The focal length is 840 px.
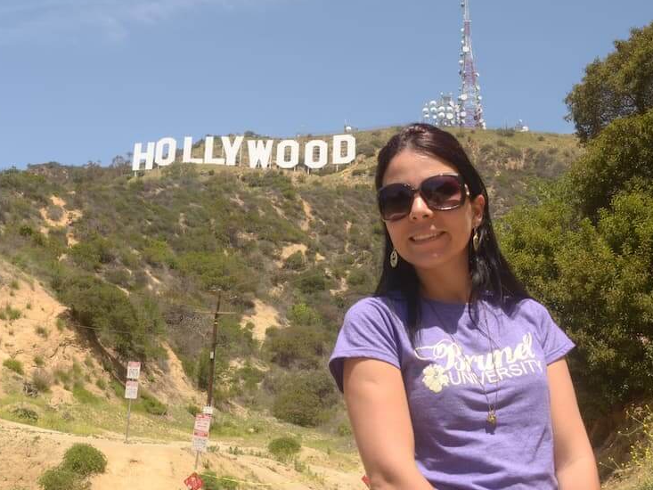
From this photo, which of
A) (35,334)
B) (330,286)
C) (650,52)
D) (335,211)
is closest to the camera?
(650,52)

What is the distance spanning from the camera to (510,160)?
71.2 metres

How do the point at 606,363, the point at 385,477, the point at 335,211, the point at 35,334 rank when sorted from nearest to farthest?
the point at 385,477 < the point at 606,363 < the point at 35,334 < the point at 335,211

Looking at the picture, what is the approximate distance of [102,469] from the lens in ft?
66.6

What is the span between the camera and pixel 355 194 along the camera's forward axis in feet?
223

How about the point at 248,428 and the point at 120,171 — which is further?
the point at 120,171

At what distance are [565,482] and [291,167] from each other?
238 feet

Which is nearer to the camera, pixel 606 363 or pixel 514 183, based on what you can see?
pixel 606 363

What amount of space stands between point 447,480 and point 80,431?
2755 cm

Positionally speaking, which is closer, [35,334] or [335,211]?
[35,334]

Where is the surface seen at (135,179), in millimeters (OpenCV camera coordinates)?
(-15398, -5276, 67065)

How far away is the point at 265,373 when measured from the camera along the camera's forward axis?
42.3 metres

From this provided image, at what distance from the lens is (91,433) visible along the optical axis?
1101 inches

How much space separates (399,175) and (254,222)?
56.9 meters

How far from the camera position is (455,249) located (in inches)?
84.0

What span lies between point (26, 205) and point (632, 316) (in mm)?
43024

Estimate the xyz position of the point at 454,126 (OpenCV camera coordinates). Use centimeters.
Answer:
(1213, -1121, 8009)

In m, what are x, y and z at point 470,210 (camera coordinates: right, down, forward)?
(0.38, -0.09, 2.25)

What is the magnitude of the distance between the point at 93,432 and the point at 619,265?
21.2 meters

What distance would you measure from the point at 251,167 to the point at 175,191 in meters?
12.4

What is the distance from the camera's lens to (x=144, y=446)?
23.1 m

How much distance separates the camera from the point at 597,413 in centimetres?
1284

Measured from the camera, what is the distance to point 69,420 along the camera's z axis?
96.1 feet
